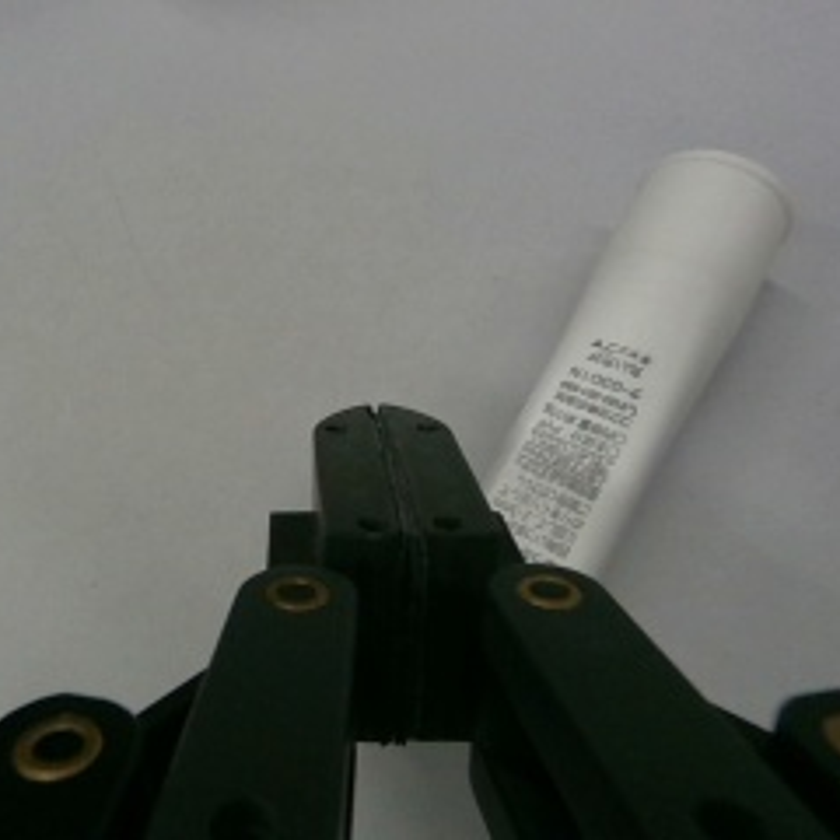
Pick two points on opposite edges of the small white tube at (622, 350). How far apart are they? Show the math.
Physical size: about 2.0 cm
Endpoints: (573, 322), (697, 393)
Size in pixels = sqrt((697 - 573)^2 + (393 - 322)^2) = 143 px
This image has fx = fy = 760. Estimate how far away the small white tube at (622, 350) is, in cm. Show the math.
Depth = focal length * physical size / size in pixels = 760 * 2.0 / 143 = 10.6 cm
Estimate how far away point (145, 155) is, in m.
0.194
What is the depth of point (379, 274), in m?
0.155
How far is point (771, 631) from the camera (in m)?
0.107
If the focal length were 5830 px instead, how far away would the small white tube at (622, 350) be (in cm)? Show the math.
Depth = focal length * physical size / size in pixels = 5830 * 2.0 / 143 = 81.5 cm
